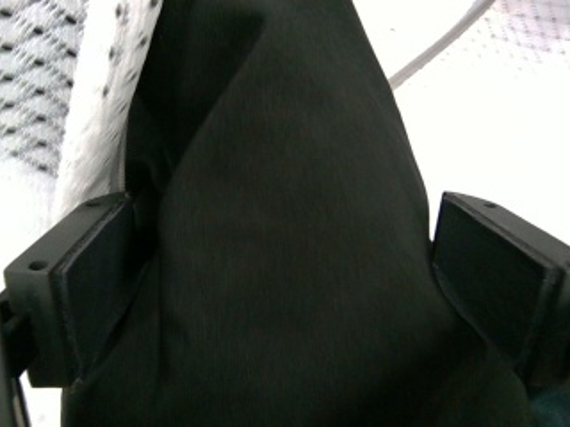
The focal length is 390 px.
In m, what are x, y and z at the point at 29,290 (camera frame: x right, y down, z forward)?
(-0.042, 0.013, 0.061)

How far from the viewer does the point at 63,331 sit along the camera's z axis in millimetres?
63

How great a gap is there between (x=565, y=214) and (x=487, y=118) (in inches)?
2.11

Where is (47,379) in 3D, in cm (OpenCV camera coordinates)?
(-4.2, 2.9, 6.5)

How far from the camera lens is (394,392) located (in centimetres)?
7.1

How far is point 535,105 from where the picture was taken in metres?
0.189

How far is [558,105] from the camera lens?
19.1 cm

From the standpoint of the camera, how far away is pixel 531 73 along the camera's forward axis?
0.194 meters

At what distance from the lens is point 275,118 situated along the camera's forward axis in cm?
7.8

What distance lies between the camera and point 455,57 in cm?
18.8

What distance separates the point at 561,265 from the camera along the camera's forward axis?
0.212 feet

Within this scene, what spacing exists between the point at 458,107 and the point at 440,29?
42 mm

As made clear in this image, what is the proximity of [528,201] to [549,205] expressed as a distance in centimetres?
1.0

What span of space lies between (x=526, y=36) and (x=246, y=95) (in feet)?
0.606

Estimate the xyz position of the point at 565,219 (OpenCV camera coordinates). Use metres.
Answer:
(0.121, 0.003, 0.175)

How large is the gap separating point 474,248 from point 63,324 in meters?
0.078

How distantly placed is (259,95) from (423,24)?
0.478ft

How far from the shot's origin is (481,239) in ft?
0.256
